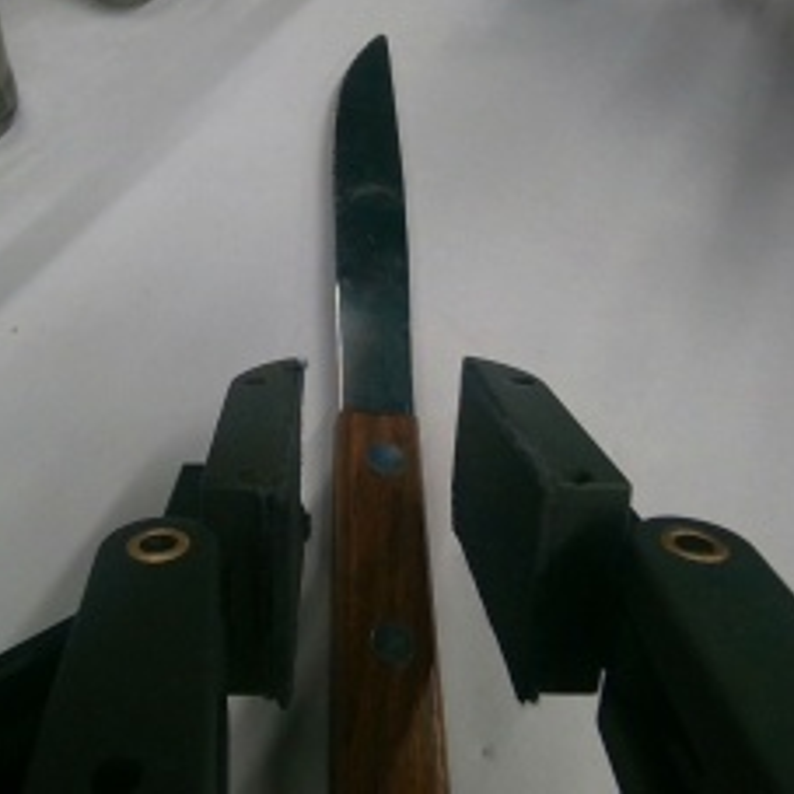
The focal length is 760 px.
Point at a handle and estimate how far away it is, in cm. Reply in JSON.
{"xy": [386, 662], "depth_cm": 8.9}
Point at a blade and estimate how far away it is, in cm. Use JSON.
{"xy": [365, 155], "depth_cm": 15.8}
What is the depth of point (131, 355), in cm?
13.2
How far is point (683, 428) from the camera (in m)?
0.136
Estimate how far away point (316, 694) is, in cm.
9.5
